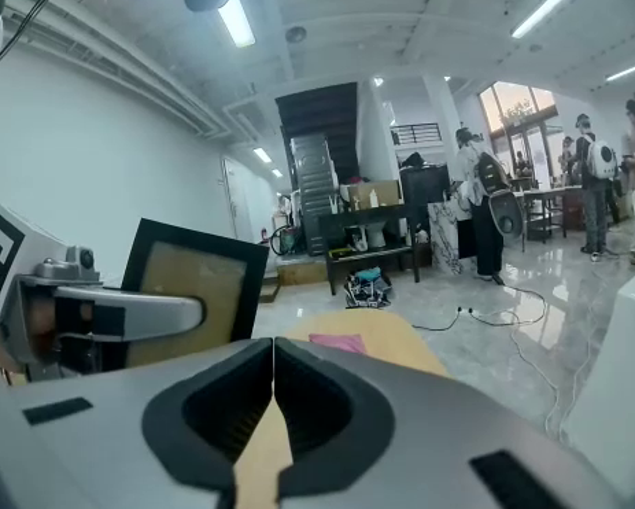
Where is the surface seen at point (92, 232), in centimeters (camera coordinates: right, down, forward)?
(-167.3, -14.0, 98.8)

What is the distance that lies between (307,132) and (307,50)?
4.749 ft

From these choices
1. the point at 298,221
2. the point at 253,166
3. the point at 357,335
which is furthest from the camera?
the point at 253,166

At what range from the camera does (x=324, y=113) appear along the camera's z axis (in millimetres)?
2942

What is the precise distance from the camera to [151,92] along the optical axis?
135.4 centimetres

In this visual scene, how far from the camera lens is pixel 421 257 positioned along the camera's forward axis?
2664 millimetres

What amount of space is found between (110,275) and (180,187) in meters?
1.499

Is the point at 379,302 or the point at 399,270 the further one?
the point at 399,270

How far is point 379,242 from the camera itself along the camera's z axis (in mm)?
2776

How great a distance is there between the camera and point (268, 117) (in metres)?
2.913

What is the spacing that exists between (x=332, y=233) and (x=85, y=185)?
2.667 metres

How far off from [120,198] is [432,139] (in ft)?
31.551

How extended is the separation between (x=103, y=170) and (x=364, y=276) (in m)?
2.519

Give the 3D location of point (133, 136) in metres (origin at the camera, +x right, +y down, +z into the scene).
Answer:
(-1.782, -1.186, 1.352)

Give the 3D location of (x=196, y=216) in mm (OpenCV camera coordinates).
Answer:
(-1666, -531, 2518)

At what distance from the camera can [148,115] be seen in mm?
1526

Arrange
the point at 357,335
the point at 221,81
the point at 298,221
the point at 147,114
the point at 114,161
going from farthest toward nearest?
1. the point at 298,221
2. the point at 221,81
3. the point at 147,114
4. the point at 114,161
5. the point at 357,335

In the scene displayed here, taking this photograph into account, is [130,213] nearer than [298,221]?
Yes

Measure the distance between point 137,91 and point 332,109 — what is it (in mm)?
2730

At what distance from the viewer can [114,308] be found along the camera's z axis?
0.291 ft

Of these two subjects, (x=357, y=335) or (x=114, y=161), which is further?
(x=114, y=161)

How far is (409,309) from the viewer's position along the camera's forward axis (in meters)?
1.705

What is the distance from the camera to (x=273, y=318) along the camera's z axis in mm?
1887
